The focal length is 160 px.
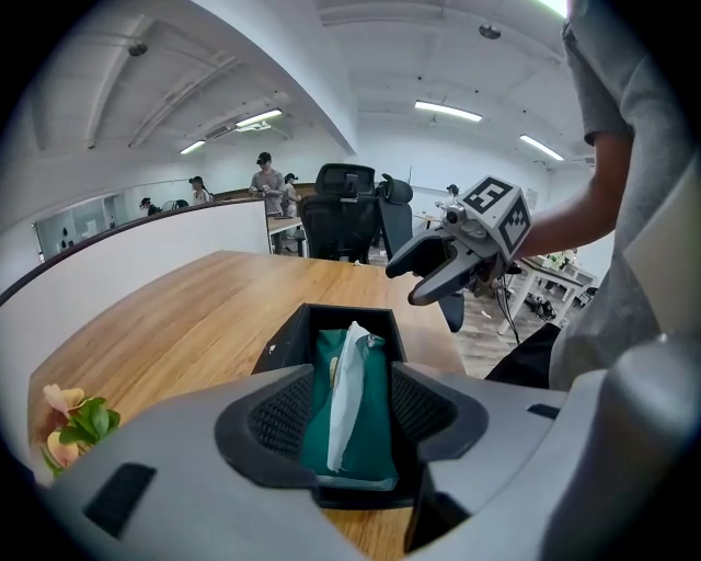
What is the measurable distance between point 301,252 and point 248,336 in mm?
1057

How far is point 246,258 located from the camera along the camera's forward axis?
0.658m

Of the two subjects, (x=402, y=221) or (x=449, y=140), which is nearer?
(x=402, y=221)

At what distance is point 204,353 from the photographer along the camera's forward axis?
0.742ft

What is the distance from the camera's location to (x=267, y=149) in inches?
143.16

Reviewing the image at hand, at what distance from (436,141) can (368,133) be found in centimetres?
167.1

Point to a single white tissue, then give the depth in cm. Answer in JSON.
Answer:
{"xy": [345, 379], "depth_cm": 12.5}

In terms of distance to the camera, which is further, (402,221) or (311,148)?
(311,148)

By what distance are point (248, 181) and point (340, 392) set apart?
577.5cm

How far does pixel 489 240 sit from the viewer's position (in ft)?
0.531

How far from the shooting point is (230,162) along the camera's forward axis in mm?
3790

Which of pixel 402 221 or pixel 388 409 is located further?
pixel 402 221

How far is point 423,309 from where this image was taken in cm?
39.1

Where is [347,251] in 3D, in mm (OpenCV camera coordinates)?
(-19, -198, 1088)

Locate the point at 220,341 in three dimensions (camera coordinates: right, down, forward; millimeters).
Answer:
(-248, 115, 257)

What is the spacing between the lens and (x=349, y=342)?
0.556ft

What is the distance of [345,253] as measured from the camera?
1.086 metres

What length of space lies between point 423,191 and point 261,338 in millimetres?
4555
